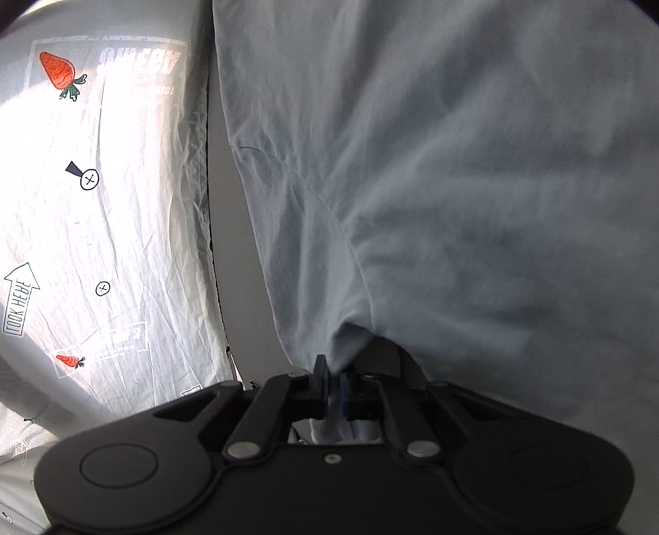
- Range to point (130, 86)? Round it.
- I'd say 21 centimetres.
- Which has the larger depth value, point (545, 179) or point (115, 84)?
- Point (115, 84) is more distant.
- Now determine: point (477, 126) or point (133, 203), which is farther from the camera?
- Point (133, 203) is deeper.
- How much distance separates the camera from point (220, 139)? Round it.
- About 27 centimetres from the camera.
